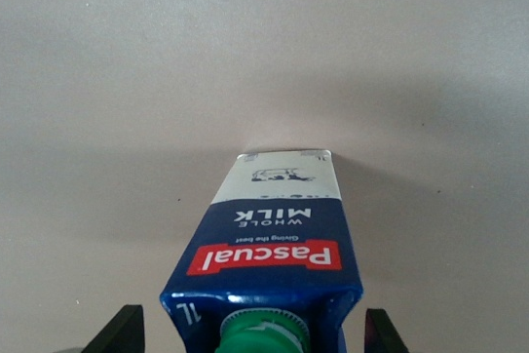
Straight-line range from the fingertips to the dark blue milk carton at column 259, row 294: 0.05 m.
